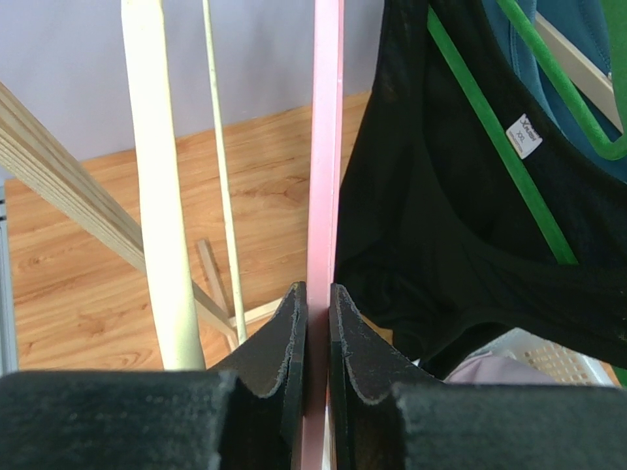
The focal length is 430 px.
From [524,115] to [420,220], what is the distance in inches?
7.41

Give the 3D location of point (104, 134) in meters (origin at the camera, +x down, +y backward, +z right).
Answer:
(-0.155, -0.659, -0.323)

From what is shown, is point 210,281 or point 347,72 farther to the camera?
point 347,72

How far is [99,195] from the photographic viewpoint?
216mm

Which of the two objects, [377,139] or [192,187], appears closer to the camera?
[377,139]

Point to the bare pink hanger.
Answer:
(326, 147)

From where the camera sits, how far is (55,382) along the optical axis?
0.033m

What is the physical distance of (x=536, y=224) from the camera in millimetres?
285

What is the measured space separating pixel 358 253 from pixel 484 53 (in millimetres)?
333

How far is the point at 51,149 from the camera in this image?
0.175 meters

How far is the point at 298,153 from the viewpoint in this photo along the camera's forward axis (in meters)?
0.710

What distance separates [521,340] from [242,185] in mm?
469

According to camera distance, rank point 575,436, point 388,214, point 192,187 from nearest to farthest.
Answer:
point 575,436
point 388,214
point 192,187

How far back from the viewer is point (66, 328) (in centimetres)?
60.2

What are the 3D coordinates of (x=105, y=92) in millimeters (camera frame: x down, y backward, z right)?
(-196, -585, -286)

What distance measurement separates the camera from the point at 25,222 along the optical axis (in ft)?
2.154

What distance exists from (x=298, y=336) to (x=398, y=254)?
1.531 feet

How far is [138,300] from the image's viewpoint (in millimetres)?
618
